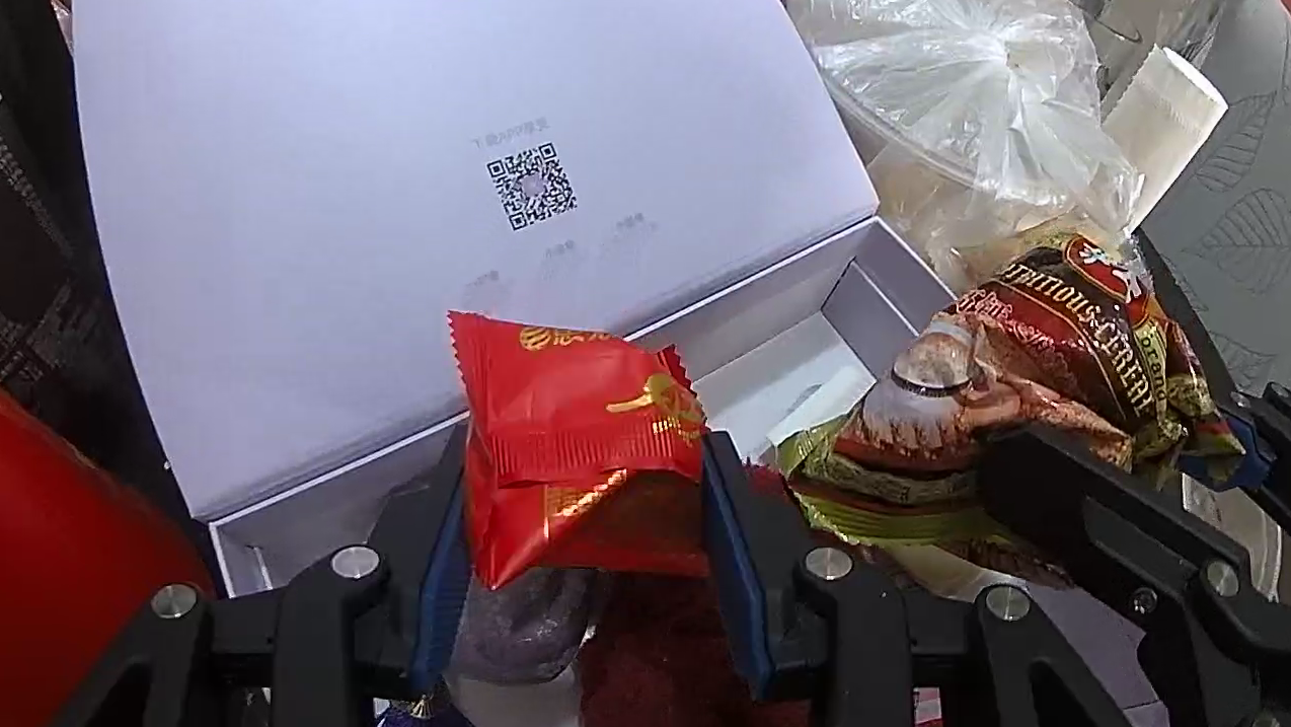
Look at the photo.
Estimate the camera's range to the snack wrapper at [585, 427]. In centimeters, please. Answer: 9.5 cm.
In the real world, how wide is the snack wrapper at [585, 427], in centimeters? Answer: 3.9 cm.
